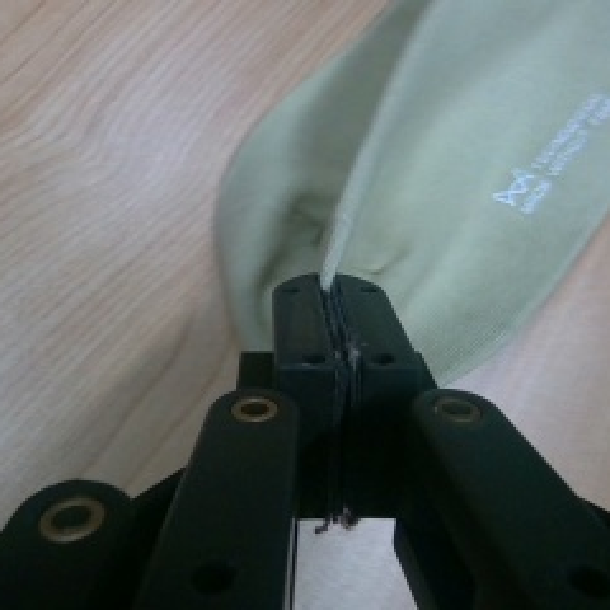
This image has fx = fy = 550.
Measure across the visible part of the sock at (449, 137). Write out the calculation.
Actual span: about 8.3 cm
Opposite edges: (349, 51), (578, 248)
Span in the image = sqrt((578 - 349)^2 + (248 - 51)^2) = 302 px
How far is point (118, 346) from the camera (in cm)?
12.3
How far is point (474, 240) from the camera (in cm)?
13.4
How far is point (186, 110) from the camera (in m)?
0.14
